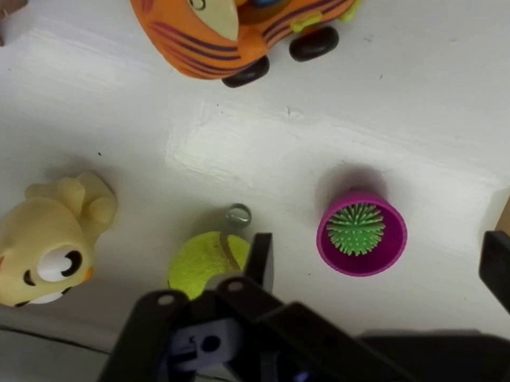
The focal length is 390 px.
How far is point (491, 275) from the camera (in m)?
0.151
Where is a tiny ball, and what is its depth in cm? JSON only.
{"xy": [356, 228], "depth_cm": 26.4}
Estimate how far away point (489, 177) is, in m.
0.269
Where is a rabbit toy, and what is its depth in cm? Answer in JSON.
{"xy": [43, 249], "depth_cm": 20.3}
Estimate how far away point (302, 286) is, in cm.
31.3
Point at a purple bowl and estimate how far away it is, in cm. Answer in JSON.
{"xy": [393, 254], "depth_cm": 26.3}
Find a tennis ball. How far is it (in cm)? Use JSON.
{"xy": [205, 262], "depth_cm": 24.5}
